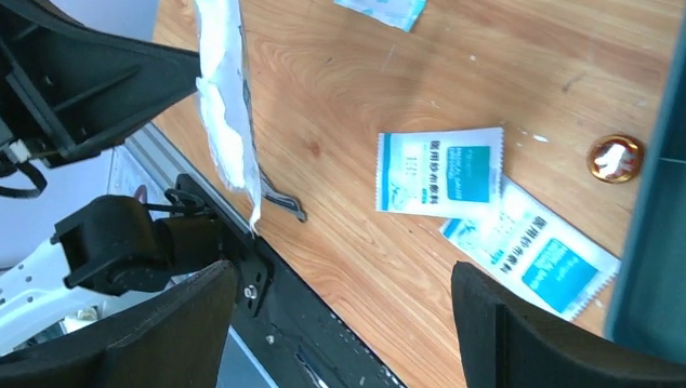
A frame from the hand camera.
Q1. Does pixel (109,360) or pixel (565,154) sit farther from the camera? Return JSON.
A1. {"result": "pixel (565,154)"}

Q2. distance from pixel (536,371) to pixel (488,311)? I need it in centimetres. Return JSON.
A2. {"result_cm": 2.9}

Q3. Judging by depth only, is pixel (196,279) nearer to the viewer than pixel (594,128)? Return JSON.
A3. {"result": true}

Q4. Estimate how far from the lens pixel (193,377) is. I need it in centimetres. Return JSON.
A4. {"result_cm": 11.2}

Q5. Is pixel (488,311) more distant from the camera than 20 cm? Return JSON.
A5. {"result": false}

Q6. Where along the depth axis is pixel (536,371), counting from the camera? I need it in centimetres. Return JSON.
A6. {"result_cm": 7.6}

